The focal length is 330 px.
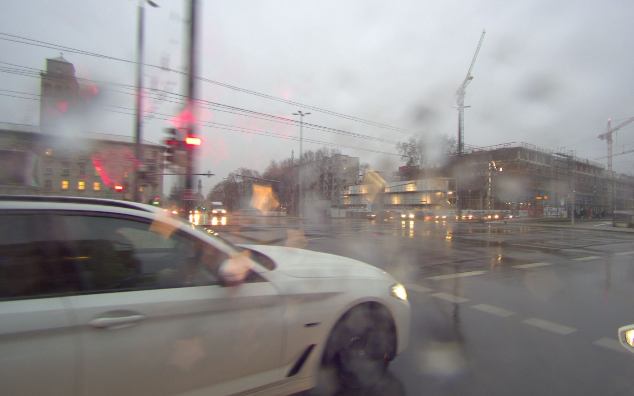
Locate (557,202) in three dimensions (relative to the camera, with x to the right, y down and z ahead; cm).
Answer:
(4147, 35, 5673)

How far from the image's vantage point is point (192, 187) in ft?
32.6

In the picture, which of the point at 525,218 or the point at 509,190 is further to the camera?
the point at 509,190

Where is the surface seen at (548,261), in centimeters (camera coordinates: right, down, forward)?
(598, 153, 848)

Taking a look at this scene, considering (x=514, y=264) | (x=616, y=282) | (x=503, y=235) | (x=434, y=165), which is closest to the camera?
(x=514, y=264)

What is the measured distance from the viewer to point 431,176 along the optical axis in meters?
71.1

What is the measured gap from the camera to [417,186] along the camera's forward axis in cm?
7308

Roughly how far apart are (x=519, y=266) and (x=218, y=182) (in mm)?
13764

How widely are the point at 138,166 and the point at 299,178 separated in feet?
90.5

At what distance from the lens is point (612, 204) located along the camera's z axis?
23.7 metres

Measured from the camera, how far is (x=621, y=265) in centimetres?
2325

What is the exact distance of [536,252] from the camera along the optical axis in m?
9.95

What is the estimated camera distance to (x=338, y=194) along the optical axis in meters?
57.0

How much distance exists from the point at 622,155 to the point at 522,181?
207 ft

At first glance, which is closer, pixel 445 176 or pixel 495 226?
pixel 495 226

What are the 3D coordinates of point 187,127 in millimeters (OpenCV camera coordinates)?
(-4001, -2121, 9866)

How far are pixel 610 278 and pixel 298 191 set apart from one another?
32.1m

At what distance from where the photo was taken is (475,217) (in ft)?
144

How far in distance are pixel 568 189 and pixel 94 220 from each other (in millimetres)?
39576

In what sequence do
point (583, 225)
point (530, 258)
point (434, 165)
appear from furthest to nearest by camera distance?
1. point (434, 165)
2. point (583, 225)
3. point (530, 258)

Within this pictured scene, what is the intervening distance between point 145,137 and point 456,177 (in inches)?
1441

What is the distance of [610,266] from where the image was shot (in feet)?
77.1

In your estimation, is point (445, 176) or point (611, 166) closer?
point (611, 166)
